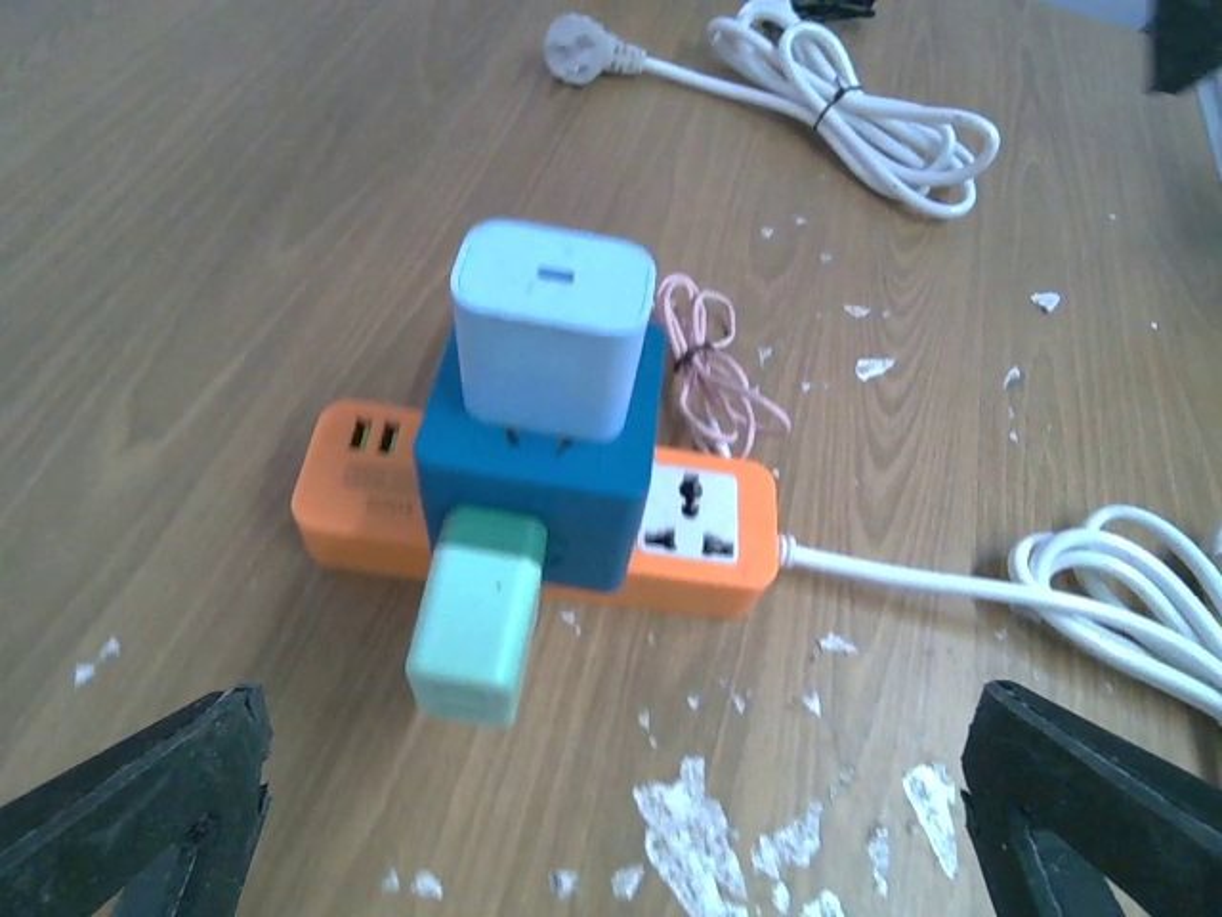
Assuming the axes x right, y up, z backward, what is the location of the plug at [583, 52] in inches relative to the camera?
(-0.5, 8.9, -15.9)
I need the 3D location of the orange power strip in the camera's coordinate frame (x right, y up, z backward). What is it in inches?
(-3.1, -0.6, -9.3)
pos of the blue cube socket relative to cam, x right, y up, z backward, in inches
(-0.2, -0.2, -7.1)
